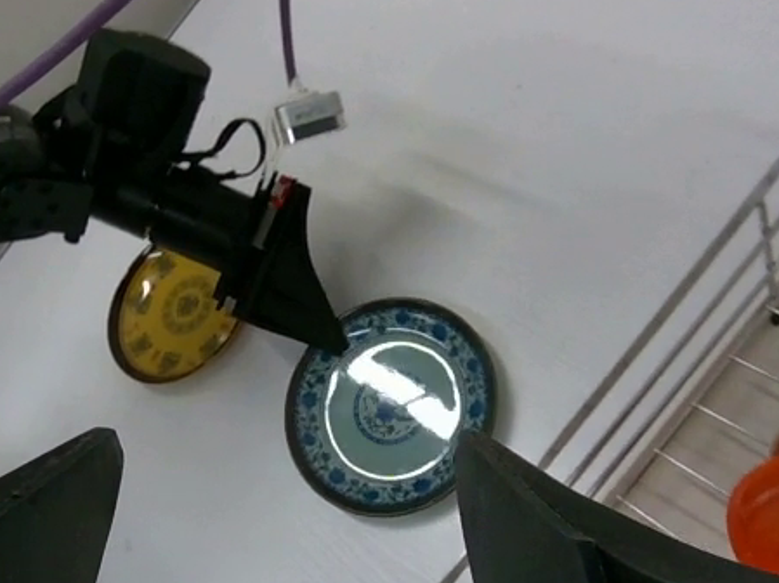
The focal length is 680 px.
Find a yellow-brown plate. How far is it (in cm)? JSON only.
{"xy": [167, 327], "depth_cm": 59.3}
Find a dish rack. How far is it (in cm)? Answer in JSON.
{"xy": [731, 361], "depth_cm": 36.1}
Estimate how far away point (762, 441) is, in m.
0.342
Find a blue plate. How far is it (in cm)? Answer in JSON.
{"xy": [379, 413], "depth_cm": 47.1}
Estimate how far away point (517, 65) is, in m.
0.529
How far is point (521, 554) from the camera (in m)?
0.104
